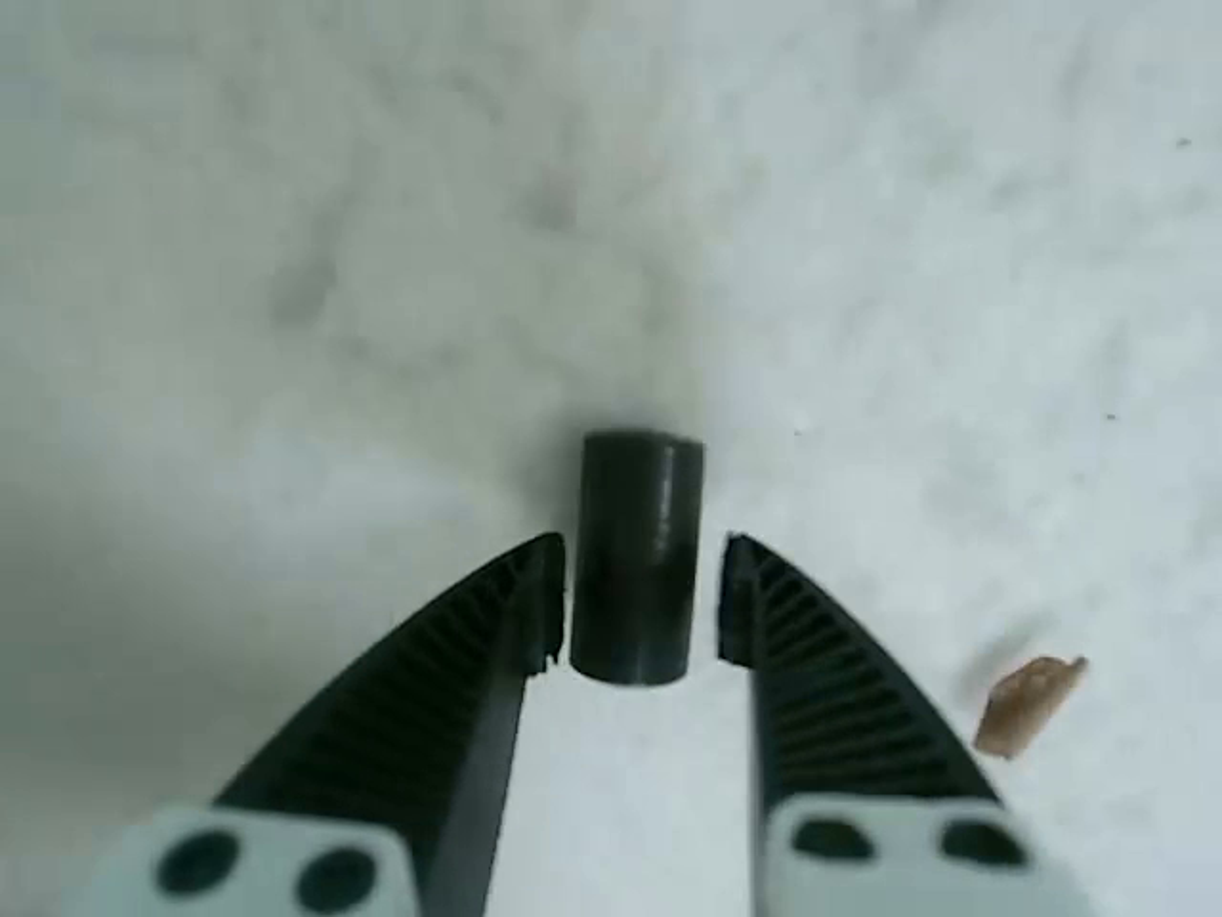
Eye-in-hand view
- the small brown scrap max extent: 0.021 m.
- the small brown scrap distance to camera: 0.154 m.
